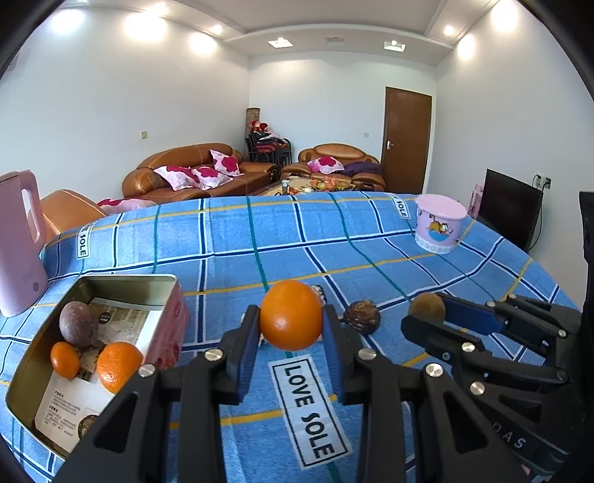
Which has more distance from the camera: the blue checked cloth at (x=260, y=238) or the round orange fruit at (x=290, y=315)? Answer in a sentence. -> Of the round orange fruit at (x=290, y=315) and the blue checked cloth at (x=260, y=238), the one sitting further away is the blue checked cloth.
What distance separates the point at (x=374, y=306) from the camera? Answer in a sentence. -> In camera coordinates, the point at (x=374, y=306) has a depth of 0.213 m.
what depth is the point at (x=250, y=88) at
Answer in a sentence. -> Seen from the camera, the point at (x=250, y=88) lies at a depth of 3.626 m.
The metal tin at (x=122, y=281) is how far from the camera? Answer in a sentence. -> The camera is separated from the metal tin at (x=122, y=281) by 0.199 m.
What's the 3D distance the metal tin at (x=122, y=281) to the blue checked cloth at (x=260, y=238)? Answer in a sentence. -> Measured point to point, the metal tin at (x=122, y=281) and the blue checked cloth at (x=260, y=238) are 0.210 m apart.
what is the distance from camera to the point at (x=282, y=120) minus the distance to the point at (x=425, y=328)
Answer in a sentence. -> The depth gap between the point at (x=425, y=328) and the farther point at (x=282, y=120) is 3.671 m.
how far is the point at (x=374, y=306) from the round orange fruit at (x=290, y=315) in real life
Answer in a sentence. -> The distance from the round orange fruit at (x=290, y=315) to the point at (x=374, y=306) is 0.138 m.
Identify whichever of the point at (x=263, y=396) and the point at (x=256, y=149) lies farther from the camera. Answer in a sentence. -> In terms of distance to the camera, between the point at (x=263, y=396) and the point at (x=256, y=149) the larger belongs to the point at (x=256, y=149).
